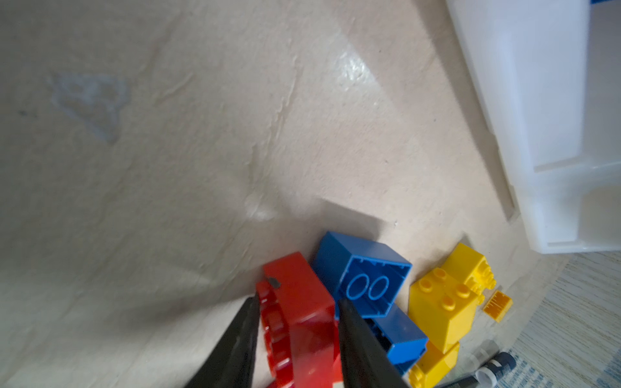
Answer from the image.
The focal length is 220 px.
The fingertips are 1.9 centimeters off the table.
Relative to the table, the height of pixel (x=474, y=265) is 1.7 centimeters.
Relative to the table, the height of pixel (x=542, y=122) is 3.8 centimeters.
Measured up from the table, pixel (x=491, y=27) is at 3.3 centimeters.
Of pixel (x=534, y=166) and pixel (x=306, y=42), pixel (x=306, y=42) is lower.
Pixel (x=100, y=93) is 0.0 centimeters above the table.
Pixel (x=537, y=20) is 4.0 centimeters above the table.
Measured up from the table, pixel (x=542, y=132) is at 3.7 centimeters.
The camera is 8.0 centimeters above the table.
